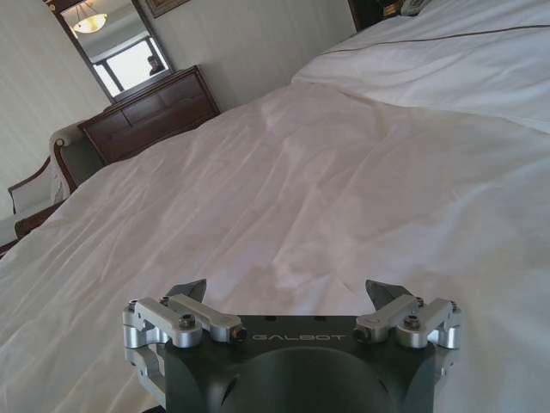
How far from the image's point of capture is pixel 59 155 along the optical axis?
2.72m

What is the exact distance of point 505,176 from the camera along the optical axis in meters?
0.35

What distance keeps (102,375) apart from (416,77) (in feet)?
2.30

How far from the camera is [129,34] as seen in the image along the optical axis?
3.06 m

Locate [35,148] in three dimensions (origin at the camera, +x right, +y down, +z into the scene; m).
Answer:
(-2.356, -0.612, 3.338)

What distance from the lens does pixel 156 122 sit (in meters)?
2.96

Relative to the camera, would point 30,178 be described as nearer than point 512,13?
No

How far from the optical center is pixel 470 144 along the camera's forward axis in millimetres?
432

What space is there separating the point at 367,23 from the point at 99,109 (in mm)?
2725

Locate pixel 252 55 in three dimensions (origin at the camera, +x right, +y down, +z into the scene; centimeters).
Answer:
(-18.5, -151.7, 330.1)

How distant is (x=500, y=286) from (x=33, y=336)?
1.877ft

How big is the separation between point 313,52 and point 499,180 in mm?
3375

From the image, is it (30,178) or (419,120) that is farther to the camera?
(30,178)

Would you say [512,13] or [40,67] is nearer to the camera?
[512,13]

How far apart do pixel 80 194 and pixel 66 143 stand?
174.9 centimetres

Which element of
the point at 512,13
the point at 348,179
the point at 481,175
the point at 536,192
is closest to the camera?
the point at 536,192

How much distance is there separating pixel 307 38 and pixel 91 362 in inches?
137.99

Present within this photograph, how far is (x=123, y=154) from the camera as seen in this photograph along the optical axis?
302.3 centimetres

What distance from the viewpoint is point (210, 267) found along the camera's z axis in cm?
46.1

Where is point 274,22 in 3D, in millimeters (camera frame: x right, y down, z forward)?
(34, -1793, 3211)

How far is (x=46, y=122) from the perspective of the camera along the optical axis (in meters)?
3.26

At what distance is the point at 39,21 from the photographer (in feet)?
9.61

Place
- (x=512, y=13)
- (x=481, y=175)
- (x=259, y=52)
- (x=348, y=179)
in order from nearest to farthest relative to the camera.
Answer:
(x=481, y=175) < (x=348, y=179) < (x=512, y=13) < (x=259, y=52)
